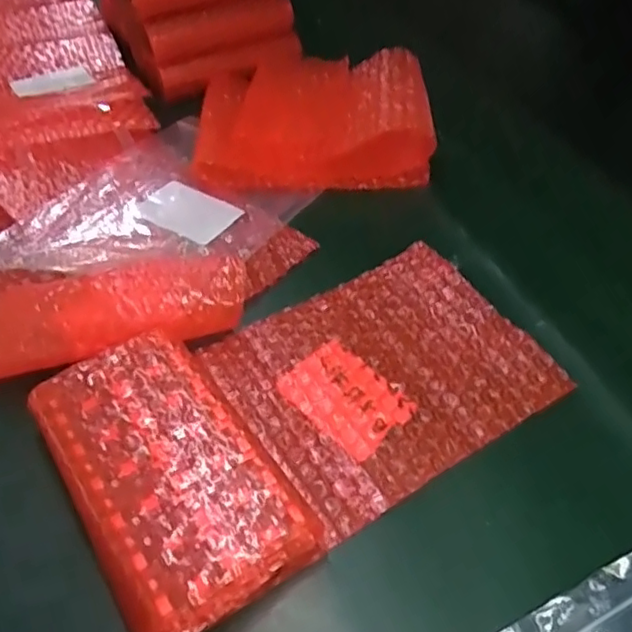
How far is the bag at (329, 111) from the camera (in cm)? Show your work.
Edge pixels: (199, 128), (432, 116)
Physical size ≈ 20.0 cm
Size in the image = sqrt((432 - 199)^2 + (128 - 116)^2) = 233 px
Focal length ≈ 620 px
Distance = focal length * physical size / size in the image = 620 * 20.0 / 233 = 53.2 cm
